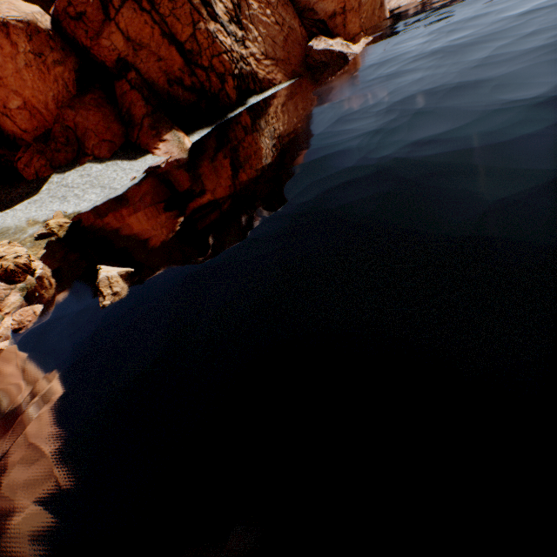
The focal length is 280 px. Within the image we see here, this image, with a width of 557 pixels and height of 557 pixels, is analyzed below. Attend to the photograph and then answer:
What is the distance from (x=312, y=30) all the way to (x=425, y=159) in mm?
35508

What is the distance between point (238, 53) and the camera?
31.8m

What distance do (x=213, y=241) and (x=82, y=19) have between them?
3145cm

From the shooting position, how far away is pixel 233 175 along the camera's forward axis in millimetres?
19219

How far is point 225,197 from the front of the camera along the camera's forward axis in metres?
17.1

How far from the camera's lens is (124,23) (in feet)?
89.3

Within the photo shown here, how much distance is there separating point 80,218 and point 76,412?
19.5m

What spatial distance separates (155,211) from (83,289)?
712cm

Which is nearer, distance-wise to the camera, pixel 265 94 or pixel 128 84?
pixel 128 84

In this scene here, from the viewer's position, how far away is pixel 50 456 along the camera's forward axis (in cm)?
835

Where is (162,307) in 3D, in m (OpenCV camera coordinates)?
(-4.85, 1.22, 11.63)

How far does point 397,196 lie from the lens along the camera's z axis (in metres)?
11.9

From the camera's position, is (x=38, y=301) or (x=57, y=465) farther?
(x=38, y=301)

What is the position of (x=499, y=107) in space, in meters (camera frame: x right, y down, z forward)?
(11.47, -8.86, 14.42)

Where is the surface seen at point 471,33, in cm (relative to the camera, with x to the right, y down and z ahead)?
(1734, -2203, 2505)

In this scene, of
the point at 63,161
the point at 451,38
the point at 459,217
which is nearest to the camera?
the point at 459,217

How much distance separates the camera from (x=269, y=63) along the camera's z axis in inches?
1336

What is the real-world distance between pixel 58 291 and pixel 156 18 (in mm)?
29077

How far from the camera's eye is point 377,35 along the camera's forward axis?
38.1m

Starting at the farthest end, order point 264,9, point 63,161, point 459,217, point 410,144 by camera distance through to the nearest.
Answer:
point 264,9 → point 63,161 → point 410,144 → point 459,217

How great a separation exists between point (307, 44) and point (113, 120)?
83.4ft

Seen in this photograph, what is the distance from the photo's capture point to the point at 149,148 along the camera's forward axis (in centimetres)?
2844
